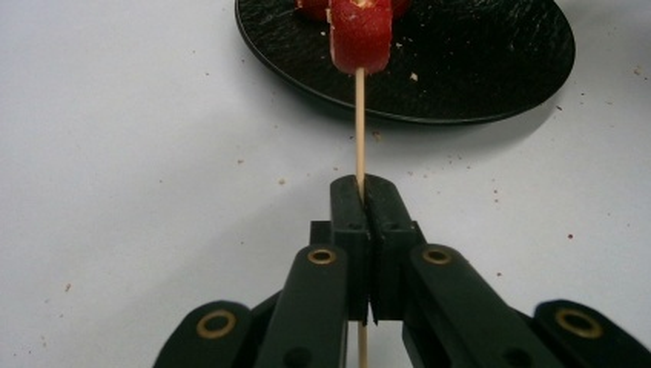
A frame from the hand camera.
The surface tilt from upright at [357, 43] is 23 degrees.
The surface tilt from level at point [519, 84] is 19 degrees.
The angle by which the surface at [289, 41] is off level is 17 degrees.
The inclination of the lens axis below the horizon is 57 degrees.
